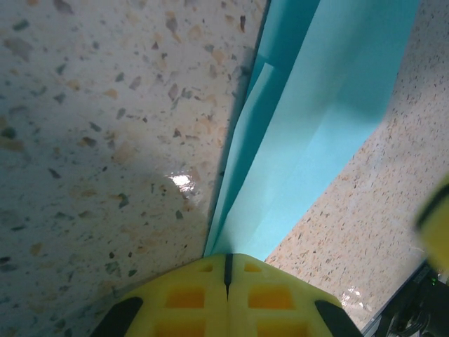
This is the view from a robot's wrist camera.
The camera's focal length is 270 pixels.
* **end effector lateral offset to the paper at (331, 105):** 1.6 inches right
* **the paper at (331, 105) depth estimate:** 4.2 inches
